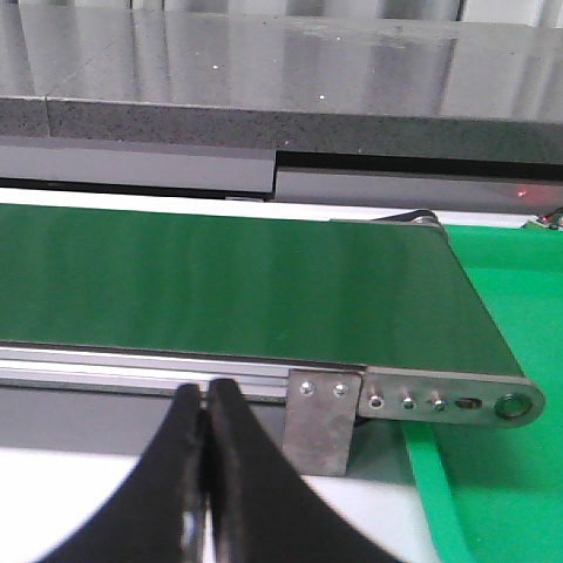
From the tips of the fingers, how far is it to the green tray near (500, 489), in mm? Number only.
244

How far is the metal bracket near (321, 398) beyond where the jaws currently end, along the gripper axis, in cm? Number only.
13.9

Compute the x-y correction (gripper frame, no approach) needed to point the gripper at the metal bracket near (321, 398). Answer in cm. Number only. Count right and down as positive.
[5.3, 8.4]

